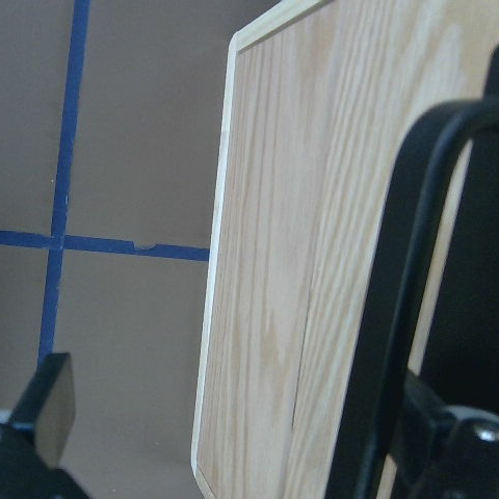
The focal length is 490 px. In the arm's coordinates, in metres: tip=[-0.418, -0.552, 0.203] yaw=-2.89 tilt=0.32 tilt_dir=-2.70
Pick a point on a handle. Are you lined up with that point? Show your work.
Handle: pixel (391, 312)
Where the gripper would land: (118, 264)
Offset right in the picture ≈ 0.023 m
Offset up in the picture ≈ 0.030 m, after correcting for the viewing angle (in raw pixels, the point is below the landing spot)
Picture right, in the arm's axes = (cos(yaw), sin(yaw)) = (cos(-2.89), sin(-2.89)) = (-0.969, -0.249)
Picture up, in the arm's axes = (-sin(yaw), cos(yaw)) = (0.249, -0.969)
Move = offset right × picture right + offset up × picture up = 0.023 × (-0.969, -0.249) + 0.030 × (0.249, -0.969) = (-0.015, -0.035) m
Target = tip + move = (-0.418, -0.552) + (-0.015, -0.035) = (-0.433, -0.587) m
Length of the move = √((-0.015)² + (-0.035)²) = 0.038 m
Lined up (within 0.02 m)? 0.038 ≥ 0.02, so no
